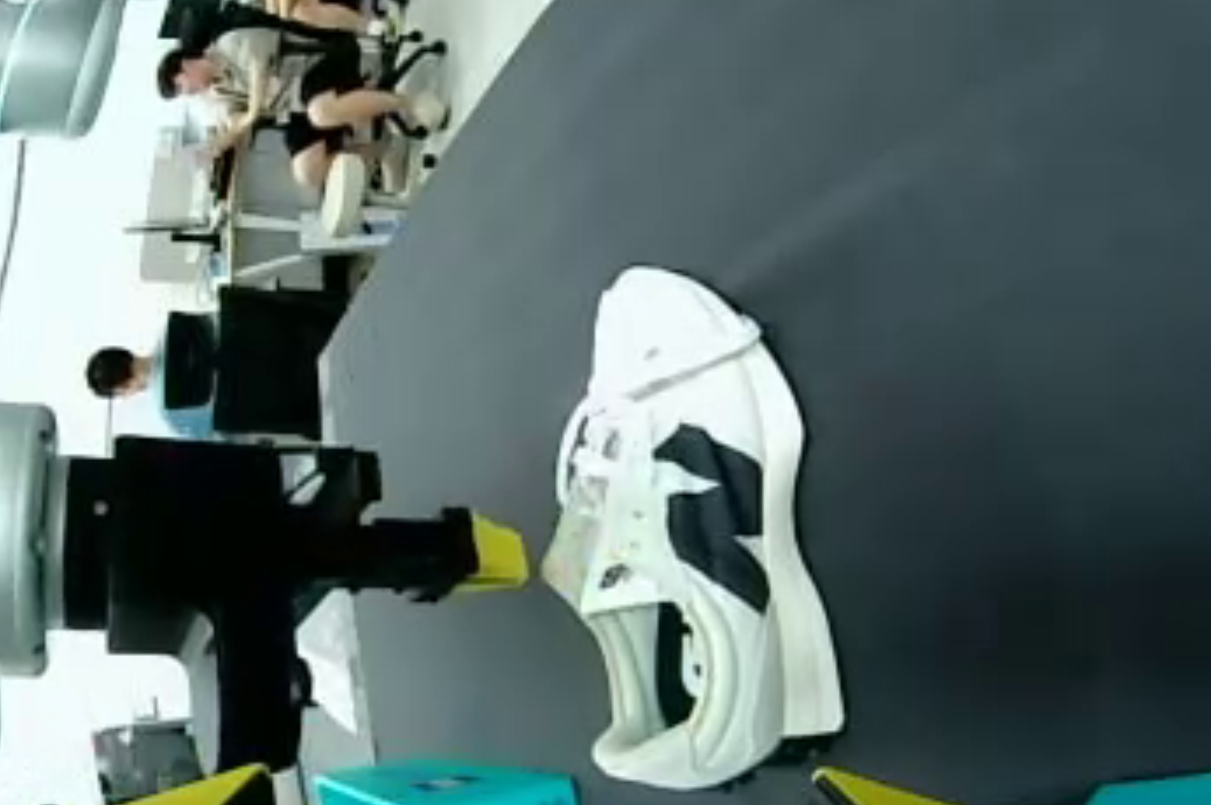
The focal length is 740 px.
width of the shoe at column 677, row 565?
Roughly 0.125 metres.
What distance is the shoe at column 677, row 565 from the camera at?
Roughly 0.333 metres.
